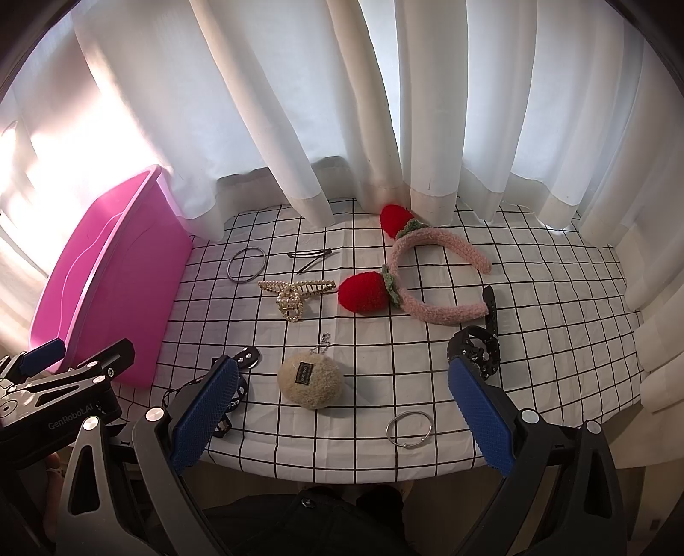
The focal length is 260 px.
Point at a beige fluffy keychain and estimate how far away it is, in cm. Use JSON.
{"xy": [310, 381], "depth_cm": 27.4}
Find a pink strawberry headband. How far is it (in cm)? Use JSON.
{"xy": [428, 278], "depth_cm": 36.8}
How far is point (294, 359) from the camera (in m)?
0.293
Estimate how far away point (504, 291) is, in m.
0.339
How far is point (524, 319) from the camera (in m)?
0.314
